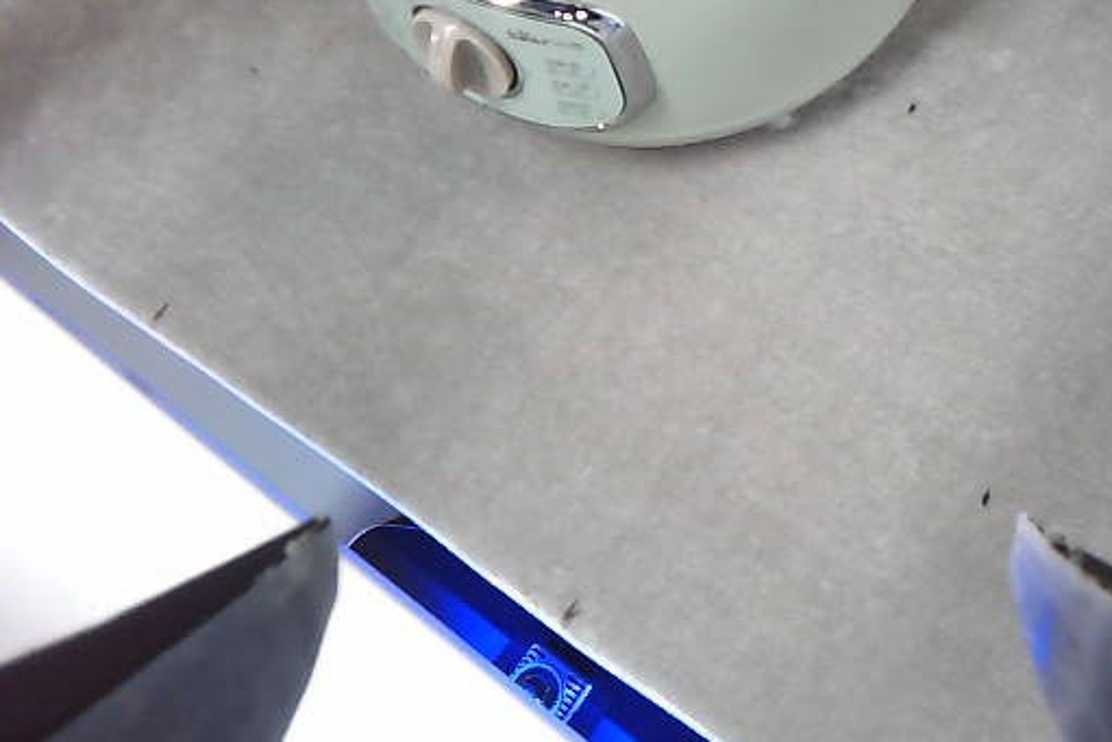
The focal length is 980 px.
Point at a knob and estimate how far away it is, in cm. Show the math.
Pixel: (464, 59)
Endpoints: (413, 27), (509, 91)
Size in pixels = sqrt((509 - 413)^2 + (91 - 27)^2) = 115 px
True size: about 3.9 cm
Distance = focal length * true size / size in pixels = 980 * 3.9 / 115 = 33.2 cm
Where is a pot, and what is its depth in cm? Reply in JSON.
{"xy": [682, 16], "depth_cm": 32.2}
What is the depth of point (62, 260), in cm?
43.5
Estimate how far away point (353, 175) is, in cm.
43.5
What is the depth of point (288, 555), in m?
0.11
